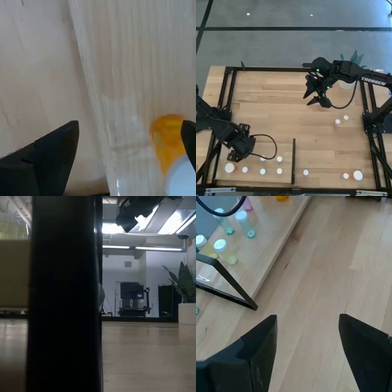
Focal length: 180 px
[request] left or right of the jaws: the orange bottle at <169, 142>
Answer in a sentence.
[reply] That's right.
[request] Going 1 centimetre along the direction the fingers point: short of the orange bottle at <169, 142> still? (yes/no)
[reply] yes
